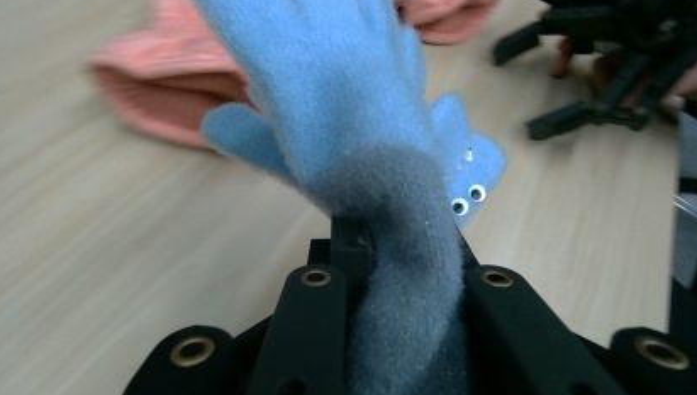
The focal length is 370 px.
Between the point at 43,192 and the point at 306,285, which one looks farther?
the point at 43,192

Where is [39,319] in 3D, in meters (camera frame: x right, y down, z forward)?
(-0.140, 0.055, 0.166)

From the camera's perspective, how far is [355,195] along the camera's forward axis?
8.5cm

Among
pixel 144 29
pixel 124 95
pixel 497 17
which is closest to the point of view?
pixel 124 95

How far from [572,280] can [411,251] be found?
0.675 ft

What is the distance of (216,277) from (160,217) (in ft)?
0.151

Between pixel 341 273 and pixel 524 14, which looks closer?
pixel 341 273

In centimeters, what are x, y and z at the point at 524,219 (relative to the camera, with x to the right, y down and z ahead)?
(12.0, 1.5, 24.9)

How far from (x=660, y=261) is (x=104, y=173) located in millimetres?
366

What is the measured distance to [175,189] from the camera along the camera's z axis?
20.9 cm

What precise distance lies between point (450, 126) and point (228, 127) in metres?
0.071

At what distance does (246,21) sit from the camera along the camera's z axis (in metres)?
0.089

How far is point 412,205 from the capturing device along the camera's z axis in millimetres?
81

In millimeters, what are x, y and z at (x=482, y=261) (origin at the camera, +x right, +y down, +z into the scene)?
(83, 40, 226)

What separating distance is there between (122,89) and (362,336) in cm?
19.8

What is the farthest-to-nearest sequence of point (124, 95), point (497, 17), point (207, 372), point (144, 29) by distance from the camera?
point (497, 17)
point (144, 29)
point (124, 95)
point (207, 372)

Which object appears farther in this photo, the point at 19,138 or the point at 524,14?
the point at 524,14

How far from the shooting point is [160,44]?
0.194 m

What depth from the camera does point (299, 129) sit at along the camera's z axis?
9.1cm

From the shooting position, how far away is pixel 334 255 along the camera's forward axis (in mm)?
79

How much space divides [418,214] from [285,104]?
1.67 inches

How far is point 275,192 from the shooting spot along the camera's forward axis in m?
0.221

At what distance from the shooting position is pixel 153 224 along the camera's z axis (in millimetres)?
196
